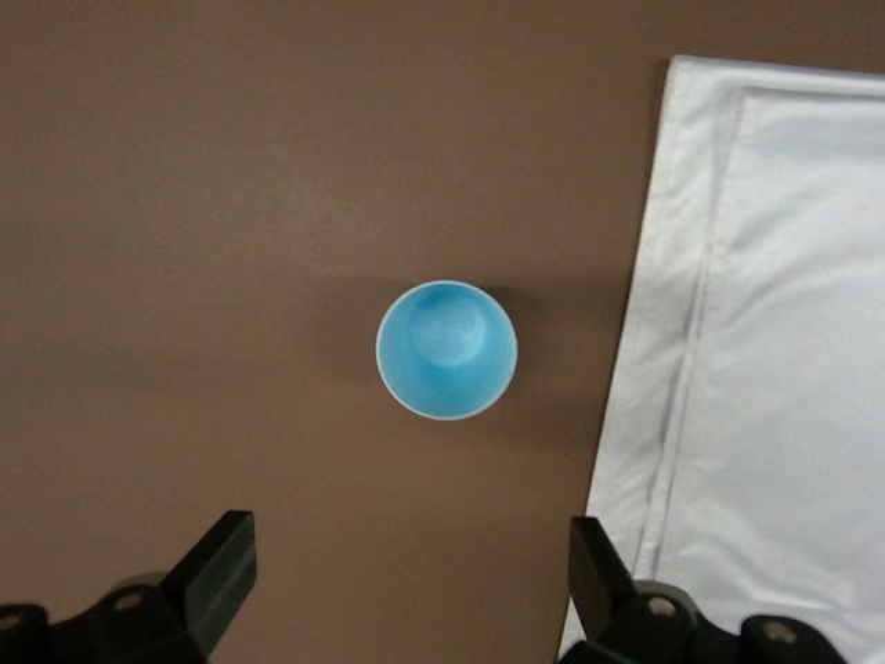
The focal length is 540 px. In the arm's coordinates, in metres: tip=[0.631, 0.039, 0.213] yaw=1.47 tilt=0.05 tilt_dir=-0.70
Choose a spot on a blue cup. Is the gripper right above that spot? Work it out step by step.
Blue cup: pixel (447, 339)
Spot straight below the gripper: (434, 419)
Offset right in the picture ~ 0.005 m
Offset up in the picture ~ 0.034 m
Picture right, in the arm's axes = (cos(yaw), sin(yaw)) = (cos(1.47), sin(1.47)) = (0.101, 0.995)
Picture up, in the arm's axes = (-sin(yaw), cos(yaw)) = (-0.995, 0.101)
Move = offset right * picture right + offset up * picture up = 0.005 * (0.101, 0.995) + 0.034 * (-0.995, 0.101) = (-0.033, 0.008) m
New position = tip + move = (0.631, 0.039) + (-0.033, 0.008) = (0.598, 0.047) m
Length of the move = sqrt((-0.033)**2 + 0.008**2) = 0.034 m
Lined up (within 0.02 m)? 0.034 >= 0.02, so no
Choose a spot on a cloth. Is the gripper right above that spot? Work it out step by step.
Cloth: pixel (739, 476)
Spot straight below the gripper: (434, 419)
Offset right in the picture ~ 0.212 m
Offset up in the picture ~ -0.069 m
Picture right, in the arm's axes = (cos(yaw), sin(yaw)) = (cos(1.47), sin(1.47)) = (0.101, 0.995)
Picture up, in the arm's axes = (-sin(yaw), cos(yaw)) = (-0.995, 0.101)
Move = offset right * picture right + offset up * picture up = 0.212 * (0.101, 0.995) + (-0.069) * (-0.995, 0.101) = (0.090, 0.204) m
New position = tip + move = (0.631, 0.039) + (0.090, 0.204) = (0.721, 0.243) m
Length of the move = sqrt(0.090**2 + 0.204**2) = 0.223 m
Lined up (within 0.02 m)? 0.223 >= 0.02, so no
